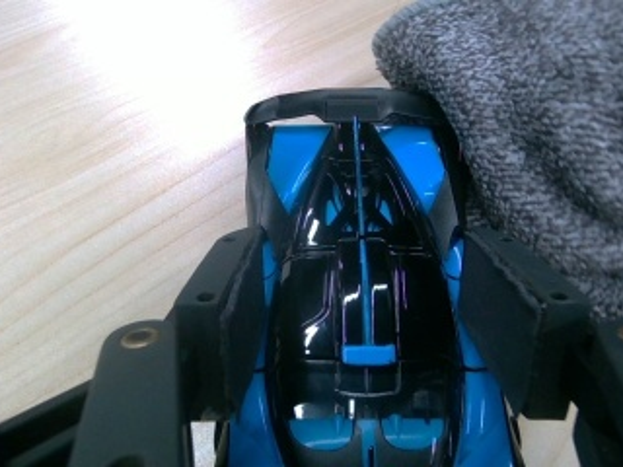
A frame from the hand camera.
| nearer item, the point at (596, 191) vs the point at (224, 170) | the point at (596, 191) |
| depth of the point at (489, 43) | 12.8 centimeters |
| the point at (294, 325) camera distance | 8.8 centimeters |
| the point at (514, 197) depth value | 12.2 centimeters |
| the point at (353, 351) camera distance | 8.4 centimeters |
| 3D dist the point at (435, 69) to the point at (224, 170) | 8.6 centimeters |
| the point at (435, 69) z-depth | 12.4 centimeters |
